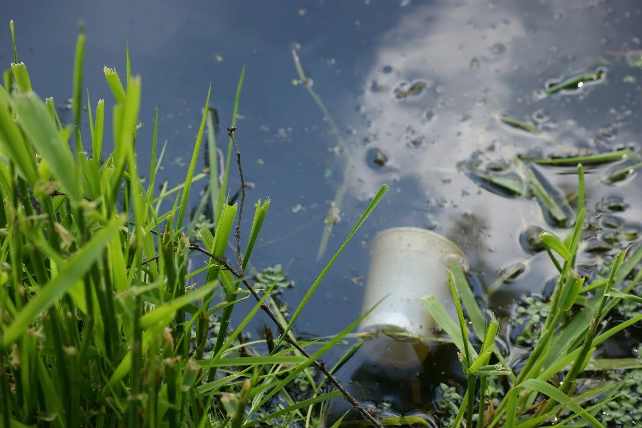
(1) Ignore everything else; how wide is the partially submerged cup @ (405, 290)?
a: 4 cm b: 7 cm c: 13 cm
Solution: b
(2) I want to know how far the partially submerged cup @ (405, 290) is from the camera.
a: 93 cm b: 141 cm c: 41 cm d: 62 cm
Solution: d
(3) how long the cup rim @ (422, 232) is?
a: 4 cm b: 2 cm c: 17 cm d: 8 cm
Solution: d
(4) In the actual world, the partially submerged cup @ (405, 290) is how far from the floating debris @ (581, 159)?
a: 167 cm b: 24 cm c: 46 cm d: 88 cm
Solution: b
